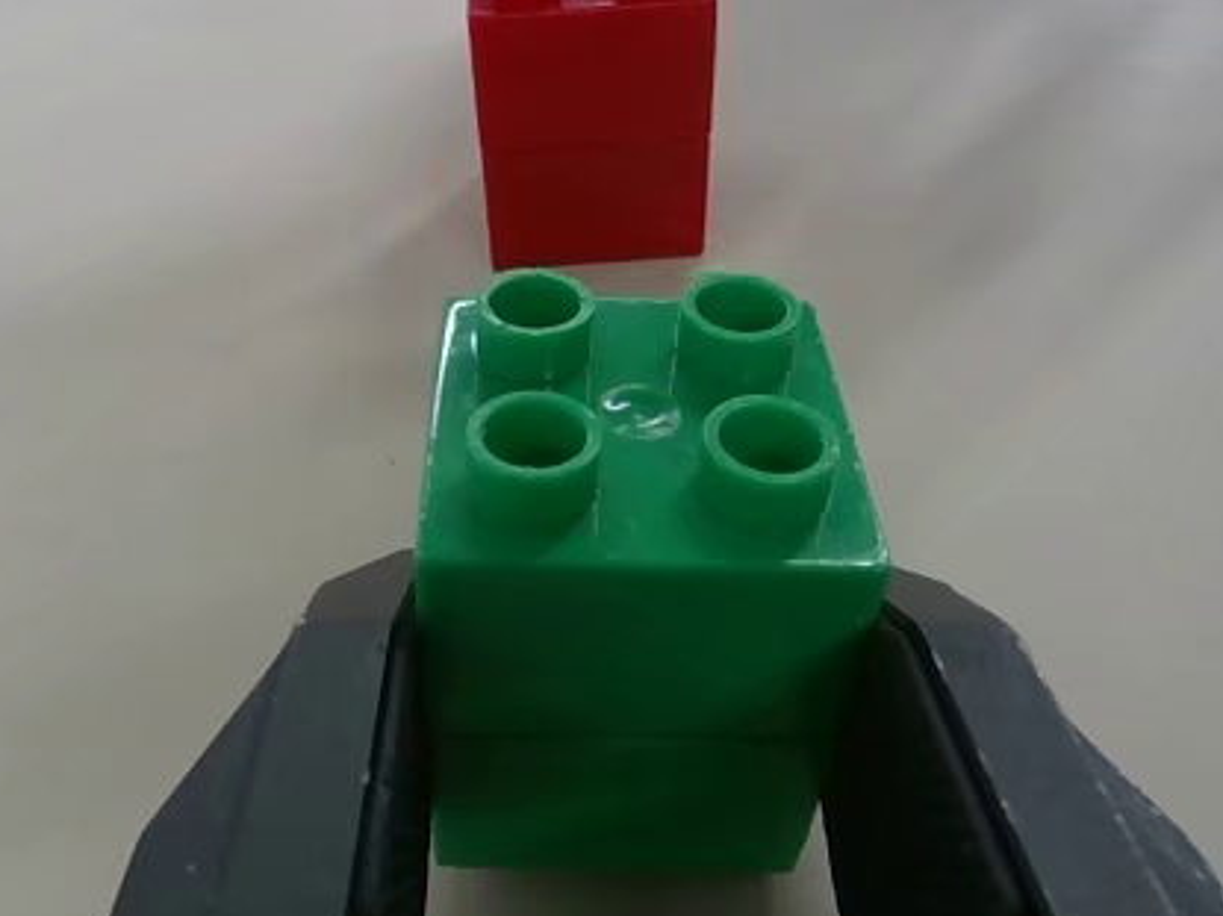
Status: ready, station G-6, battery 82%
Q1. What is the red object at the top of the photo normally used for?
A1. It is normally used for building and stacking as a toy.

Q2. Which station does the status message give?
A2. Station G-6

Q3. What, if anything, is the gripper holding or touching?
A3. The gripper has a green studded toy block between its two dark fingers.

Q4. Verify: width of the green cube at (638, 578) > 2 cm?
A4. yep

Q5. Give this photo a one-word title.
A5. Blocks

